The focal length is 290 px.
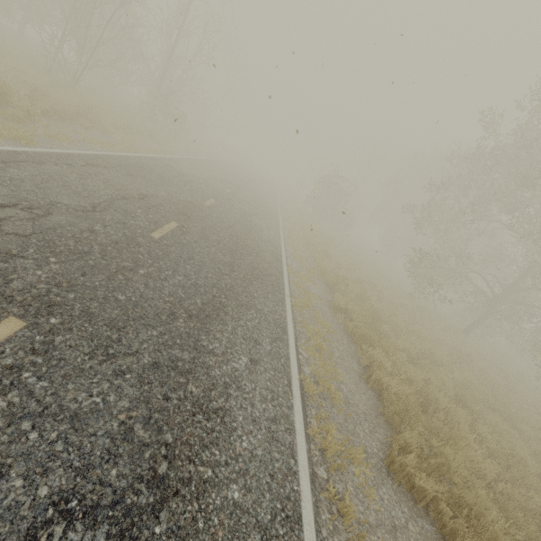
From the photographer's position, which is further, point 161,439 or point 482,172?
point 482,172

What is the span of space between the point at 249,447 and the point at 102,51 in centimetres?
2321

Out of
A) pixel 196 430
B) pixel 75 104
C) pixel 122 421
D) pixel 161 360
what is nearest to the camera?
pixel 122 421

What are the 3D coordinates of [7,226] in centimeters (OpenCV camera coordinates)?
(-368, -62, 398)

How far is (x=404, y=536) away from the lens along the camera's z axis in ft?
12.6

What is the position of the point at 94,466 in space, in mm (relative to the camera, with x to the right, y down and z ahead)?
(-1411, 1574, 2335)

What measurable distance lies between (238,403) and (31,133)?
9.25m

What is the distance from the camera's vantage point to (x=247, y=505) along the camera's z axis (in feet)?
9.27

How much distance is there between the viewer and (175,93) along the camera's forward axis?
22.0 metres

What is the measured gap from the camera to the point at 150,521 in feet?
7.47

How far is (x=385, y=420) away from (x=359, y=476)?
6.83 feet

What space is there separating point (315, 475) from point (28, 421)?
326 centimetres

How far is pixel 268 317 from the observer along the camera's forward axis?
6.30m

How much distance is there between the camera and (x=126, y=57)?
2254 centimetres

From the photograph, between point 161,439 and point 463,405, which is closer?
point 161,439

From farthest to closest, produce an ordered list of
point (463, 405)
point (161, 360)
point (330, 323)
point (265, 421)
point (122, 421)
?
point (463, 405) → point (330, 323) → point (265, 421) → point (161, 360) → point (122, 421)

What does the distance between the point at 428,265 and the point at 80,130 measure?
1966 cm

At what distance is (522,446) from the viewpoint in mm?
8260

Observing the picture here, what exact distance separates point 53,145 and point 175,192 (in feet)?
11.6

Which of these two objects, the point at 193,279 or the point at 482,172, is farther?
the point at 482,172

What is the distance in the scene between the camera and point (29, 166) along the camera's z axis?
5855mm

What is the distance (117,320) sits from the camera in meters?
3.71
